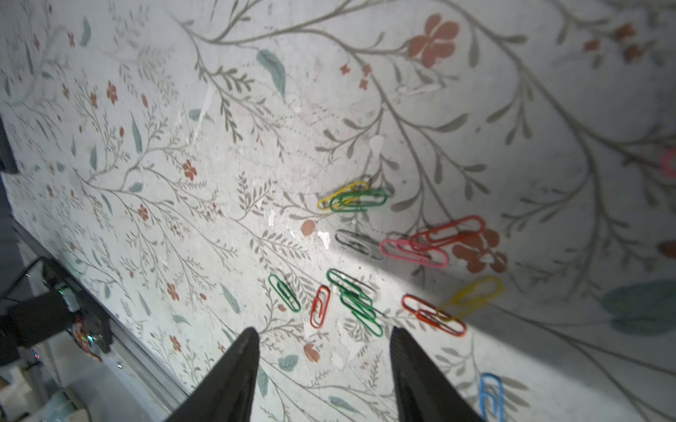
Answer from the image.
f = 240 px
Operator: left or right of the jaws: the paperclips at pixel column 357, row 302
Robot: right
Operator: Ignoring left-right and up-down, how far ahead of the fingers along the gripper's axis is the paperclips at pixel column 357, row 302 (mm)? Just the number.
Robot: 29
